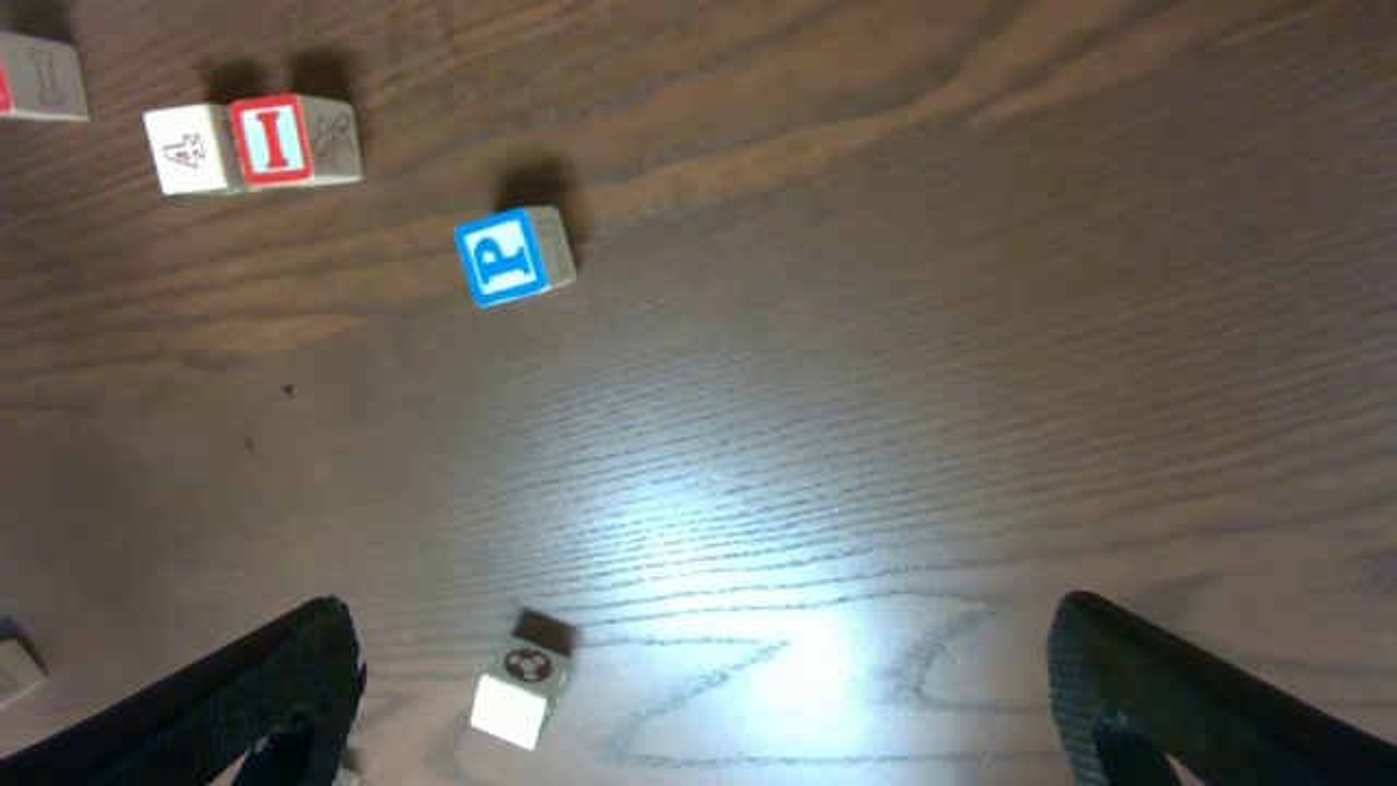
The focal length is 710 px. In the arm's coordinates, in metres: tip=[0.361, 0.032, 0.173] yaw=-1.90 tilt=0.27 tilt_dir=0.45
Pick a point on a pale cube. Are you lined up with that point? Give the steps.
Pale cube: pixel (186, 129)
Where the gripper would land: (786, 368)
Offset right in the image ≈ -0.223 m
Offset up in the image ≈ 0.087 m
Image right, in the arm's axes = (cos(yaw), sin(yaw)) = (cos(-1.90), sin(-1.90)) = (-0.323, -0.946)
Image up, in the arm's axes = (-sin(yaw), cos(yaw)) = (0.946, -0.323)
Move = offset right · image right + offset up · image up = -0.223 · (-0.323, -0.946) + 0.087 · (0.946, -0.323) = (0.154, 0.183) m
Target = tip + move = (0.361, 0.032) + (0.154, 0.183) = (0.515, 0.215) m
Length of the move = √(0.154² + 0.183²) = 0.239 m
Lined up (within 0.02 m)? 0.239 ≥ 0.02, so no
